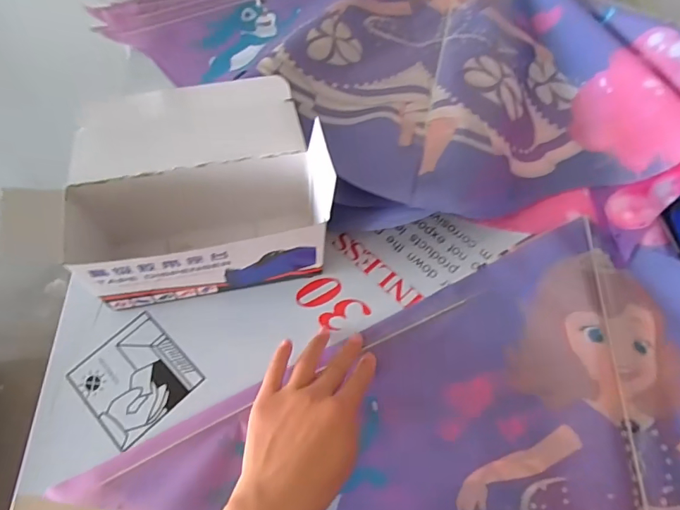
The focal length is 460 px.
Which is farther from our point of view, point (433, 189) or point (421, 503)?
point (433, 189)

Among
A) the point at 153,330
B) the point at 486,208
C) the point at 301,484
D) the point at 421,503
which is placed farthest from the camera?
the point at 486,208

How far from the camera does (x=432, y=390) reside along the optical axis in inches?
16.64

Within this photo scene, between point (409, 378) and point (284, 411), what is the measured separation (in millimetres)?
130

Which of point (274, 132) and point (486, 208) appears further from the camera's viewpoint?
point (486, 208)

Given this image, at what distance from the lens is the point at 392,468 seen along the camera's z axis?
1.289ft

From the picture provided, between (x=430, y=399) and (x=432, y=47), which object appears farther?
(x=432, y=47)

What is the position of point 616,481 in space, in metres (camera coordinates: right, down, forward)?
(0.217, 0.179, 0.387)

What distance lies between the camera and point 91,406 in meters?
0.387

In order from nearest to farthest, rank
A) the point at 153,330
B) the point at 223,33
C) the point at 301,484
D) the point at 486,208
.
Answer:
the point at 301,484 → the point at 153,330 → the point at 486,208 → the point at 223,33

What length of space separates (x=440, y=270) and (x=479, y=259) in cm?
4.1

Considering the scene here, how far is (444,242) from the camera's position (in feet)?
1.607

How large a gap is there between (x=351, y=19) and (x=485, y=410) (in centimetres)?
44.8

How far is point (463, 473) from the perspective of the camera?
1.306ft

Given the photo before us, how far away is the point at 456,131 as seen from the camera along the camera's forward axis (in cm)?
47.1

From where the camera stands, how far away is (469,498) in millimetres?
381

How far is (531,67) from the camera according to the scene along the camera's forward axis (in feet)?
1.895

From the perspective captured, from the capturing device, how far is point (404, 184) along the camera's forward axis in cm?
43.8

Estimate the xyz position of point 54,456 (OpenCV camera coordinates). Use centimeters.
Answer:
(-24.7, 17.5, 37.7)

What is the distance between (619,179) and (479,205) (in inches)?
6.13

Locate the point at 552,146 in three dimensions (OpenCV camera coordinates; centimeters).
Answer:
(23.7, -12.3, 54.5)

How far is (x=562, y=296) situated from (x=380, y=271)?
0.552 feet

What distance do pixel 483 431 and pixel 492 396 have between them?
31 millimetres
